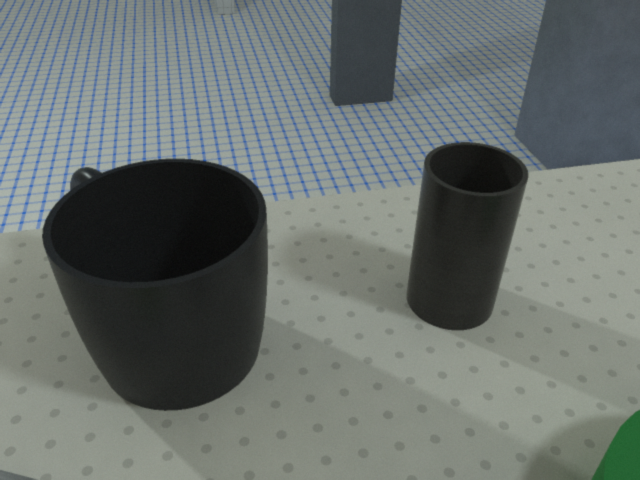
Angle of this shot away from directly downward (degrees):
52°
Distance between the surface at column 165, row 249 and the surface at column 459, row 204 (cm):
12.6 cm
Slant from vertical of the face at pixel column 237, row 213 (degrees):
2°
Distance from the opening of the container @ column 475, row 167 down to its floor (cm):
6.7 cm
